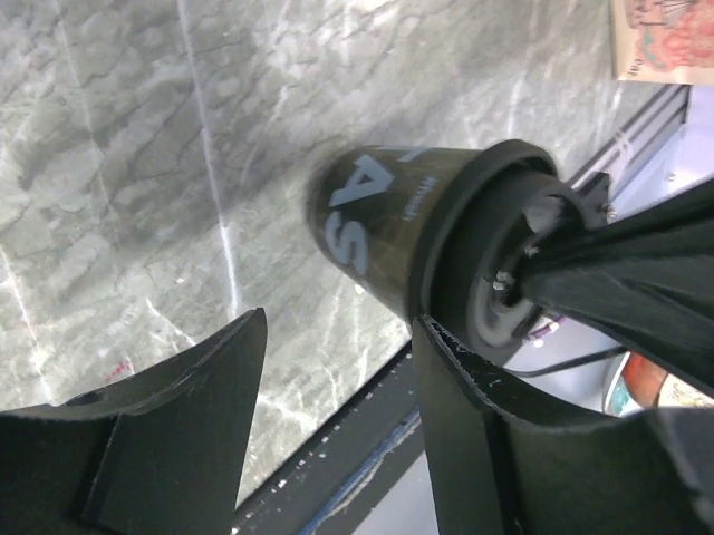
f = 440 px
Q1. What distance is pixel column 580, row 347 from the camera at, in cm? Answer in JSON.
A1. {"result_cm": 55}

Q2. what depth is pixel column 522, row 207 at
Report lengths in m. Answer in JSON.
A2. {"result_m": 0.14}

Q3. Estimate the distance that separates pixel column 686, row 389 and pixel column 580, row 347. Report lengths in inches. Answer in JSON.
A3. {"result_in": 9}

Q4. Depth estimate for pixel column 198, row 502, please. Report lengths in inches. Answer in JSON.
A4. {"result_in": 3}

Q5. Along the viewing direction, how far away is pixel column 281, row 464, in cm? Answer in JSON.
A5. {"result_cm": 28}

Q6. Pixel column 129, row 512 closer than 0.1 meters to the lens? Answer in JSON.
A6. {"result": true}

